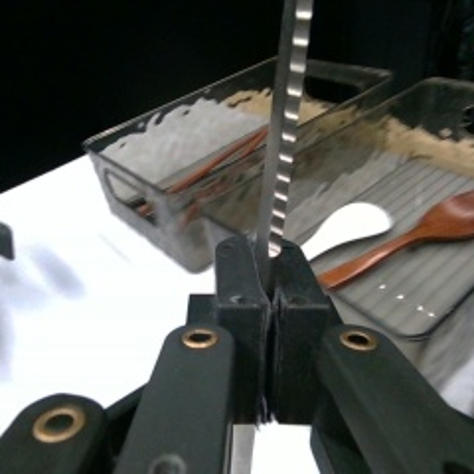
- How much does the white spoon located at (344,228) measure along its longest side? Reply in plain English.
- 0.065 metres or so.
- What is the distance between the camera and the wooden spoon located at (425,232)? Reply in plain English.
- Estimated at 0.311 metres.
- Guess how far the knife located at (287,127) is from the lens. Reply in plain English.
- 0.077 metres or so.
